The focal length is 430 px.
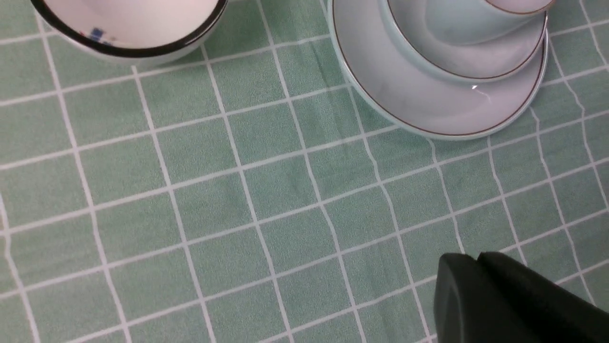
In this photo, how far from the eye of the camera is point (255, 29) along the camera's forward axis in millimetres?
313

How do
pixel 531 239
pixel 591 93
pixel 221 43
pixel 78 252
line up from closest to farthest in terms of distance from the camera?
pixel 78 252 → pixel 221 43 → pixel 531 239 → pixel 591 93

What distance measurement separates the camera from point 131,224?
276mm

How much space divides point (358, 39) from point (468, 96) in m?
0.099

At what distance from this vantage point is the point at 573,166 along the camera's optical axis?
366 mm

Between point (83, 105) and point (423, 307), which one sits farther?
point (423, 307)

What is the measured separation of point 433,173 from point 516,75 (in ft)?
0.347

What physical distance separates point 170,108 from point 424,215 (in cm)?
19.9

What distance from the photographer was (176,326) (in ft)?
0.900

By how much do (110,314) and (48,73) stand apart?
15.8 cm

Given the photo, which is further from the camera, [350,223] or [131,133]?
[350,223]

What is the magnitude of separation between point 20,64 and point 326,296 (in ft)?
0.820

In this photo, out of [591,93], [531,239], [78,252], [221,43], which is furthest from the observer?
[591,93]

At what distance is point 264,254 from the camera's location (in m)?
0.293

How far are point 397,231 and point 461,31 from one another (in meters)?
0.147

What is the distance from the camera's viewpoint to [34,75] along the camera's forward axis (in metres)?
0.274

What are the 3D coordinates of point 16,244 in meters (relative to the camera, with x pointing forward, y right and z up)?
(0.259, -0.173, -0.041)

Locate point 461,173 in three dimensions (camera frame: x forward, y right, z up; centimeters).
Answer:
(33.9, 12.2, 0.3)

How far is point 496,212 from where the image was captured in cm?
34.3

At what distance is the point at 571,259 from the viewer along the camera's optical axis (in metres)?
0.354

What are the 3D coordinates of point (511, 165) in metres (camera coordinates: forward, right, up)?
(0.351, 0.167, 0.009)

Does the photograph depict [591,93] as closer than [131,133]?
No

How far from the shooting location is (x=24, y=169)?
0.871ft
